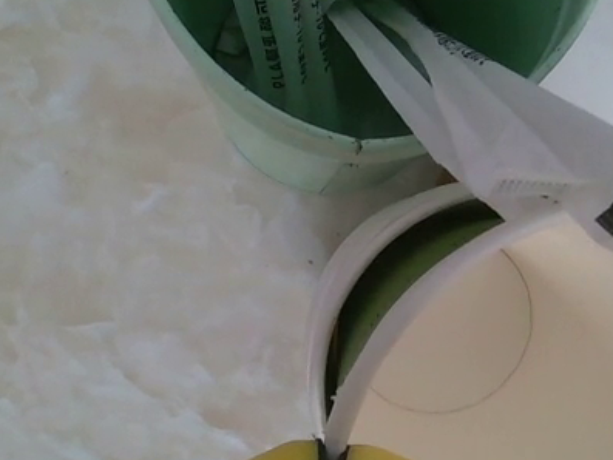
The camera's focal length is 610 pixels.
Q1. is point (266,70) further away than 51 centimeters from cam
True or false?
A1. False.

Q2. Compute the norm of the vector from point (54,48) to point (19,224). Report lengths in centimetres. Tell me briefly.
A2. Straight line: 8.1 centimeters.

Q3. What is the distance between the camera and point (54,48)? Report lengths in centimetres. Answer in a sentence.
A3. I'd estimate 28.0 centimeters.

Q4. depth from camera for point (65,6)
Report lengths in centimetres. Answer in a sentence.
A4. It's 28.0 centimeters away.

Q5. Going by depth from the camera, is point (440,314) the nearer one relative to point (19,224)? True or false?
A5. True.

